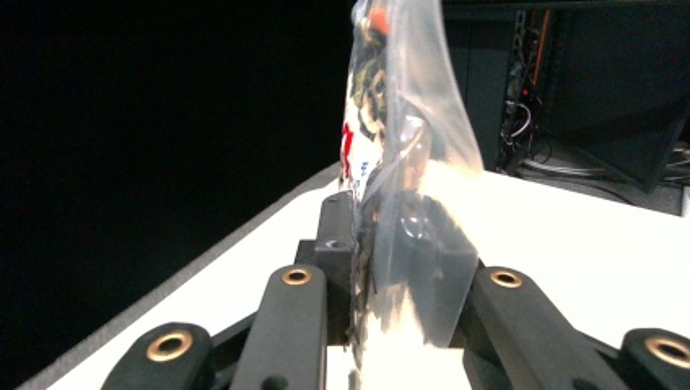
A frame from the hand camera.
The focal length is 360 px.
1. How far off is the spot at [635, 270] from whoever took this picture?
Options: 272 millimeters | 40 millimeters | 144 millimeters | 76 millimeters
272 millimeters
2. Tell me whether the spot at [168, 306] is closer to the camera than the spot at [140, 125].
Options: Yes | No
Yes
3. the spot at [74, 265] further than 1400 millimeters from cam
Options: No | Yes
No
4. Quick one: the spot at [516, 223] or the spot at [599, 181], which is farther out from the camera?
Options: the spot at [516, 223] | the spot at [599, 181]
the spot at [599, 181]
